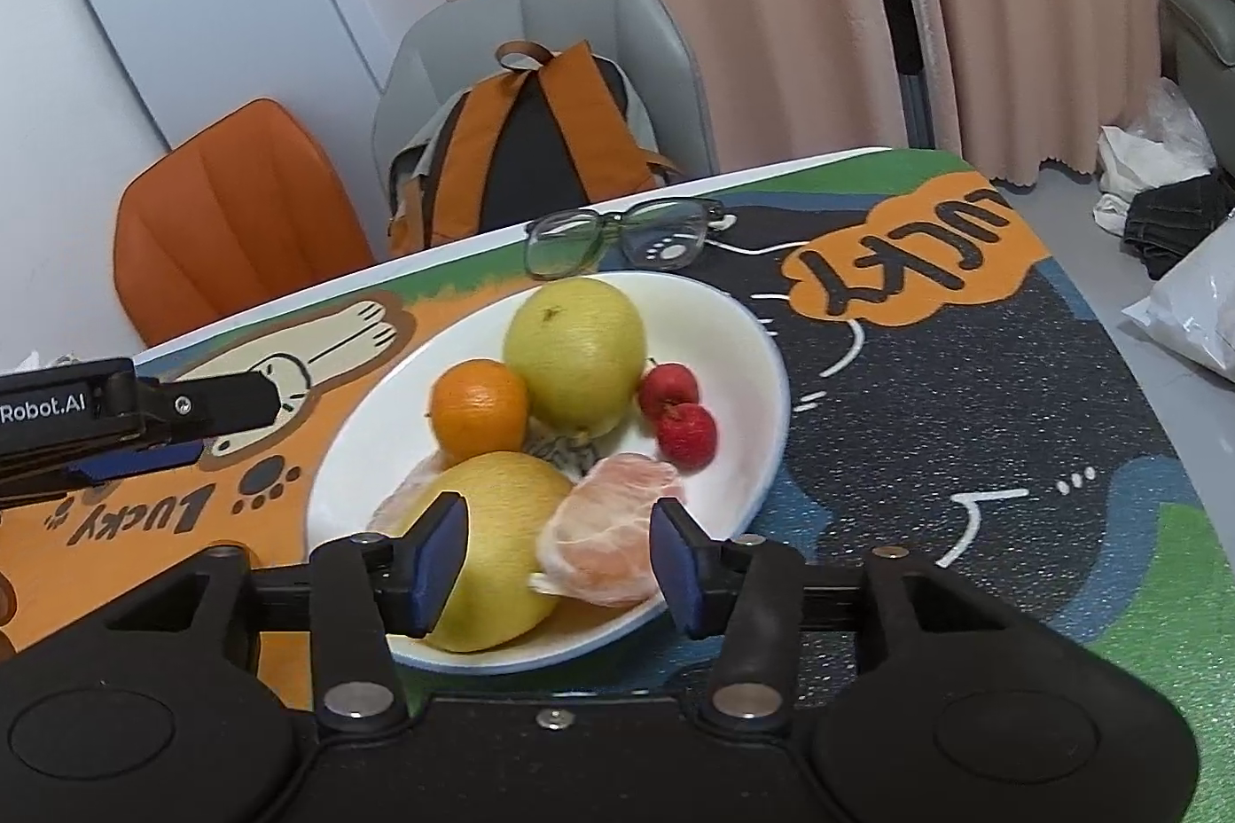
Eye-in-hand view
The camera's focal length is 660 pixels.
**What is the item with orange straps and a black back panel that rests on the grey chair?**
It is a backpack.

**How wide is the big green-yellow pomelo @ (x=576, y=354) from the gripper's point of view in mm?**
~59 millimetres

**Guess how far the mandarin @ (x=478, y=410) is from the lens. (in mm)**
~238 millimetres

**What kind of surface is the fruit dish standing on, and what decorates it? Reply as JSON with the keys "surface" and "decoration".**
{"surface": "table", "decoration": "colourful cartoon artwork with lettering"}

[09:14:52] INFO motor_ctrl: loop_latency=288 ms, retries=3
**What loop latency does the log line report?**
The log line reports a loop latency of 288 ms.

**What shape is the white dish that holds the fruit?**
Oval

